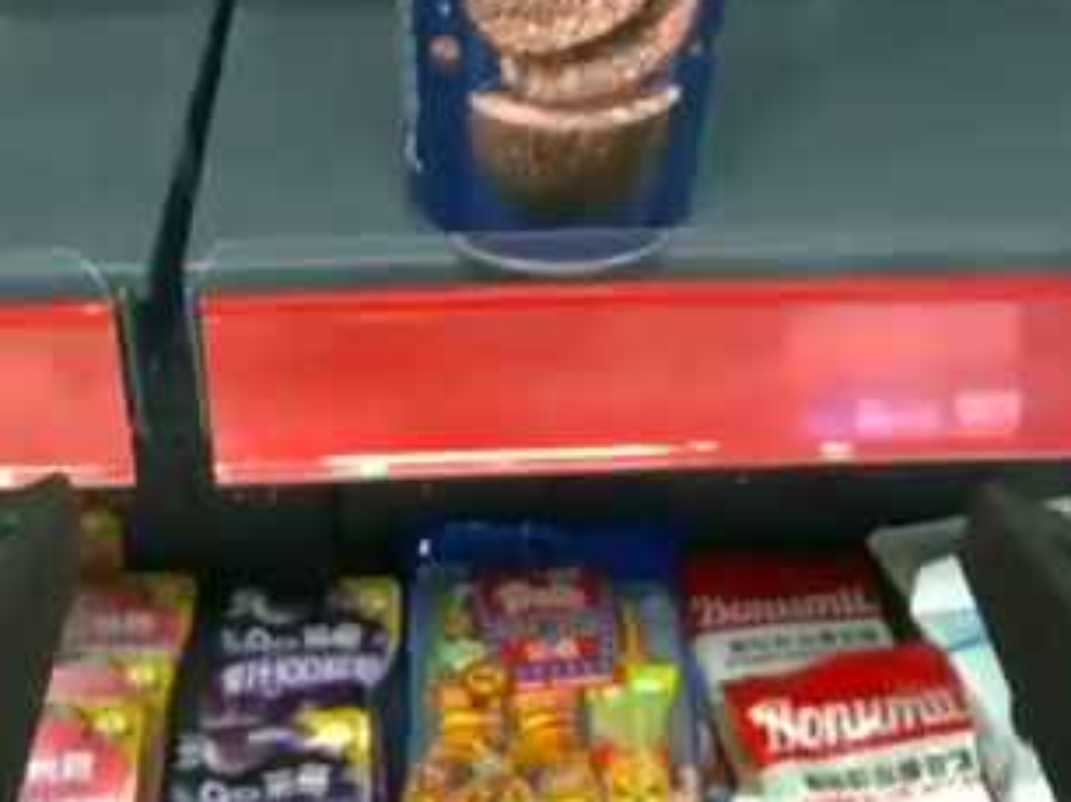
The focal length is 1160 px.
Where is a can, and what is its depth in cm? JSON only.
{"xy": [565, 12], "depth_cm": 20.5}
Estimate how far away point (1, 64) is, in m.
0.33
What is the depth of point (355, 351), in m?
0.25
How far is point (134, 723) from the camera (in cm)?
62.3
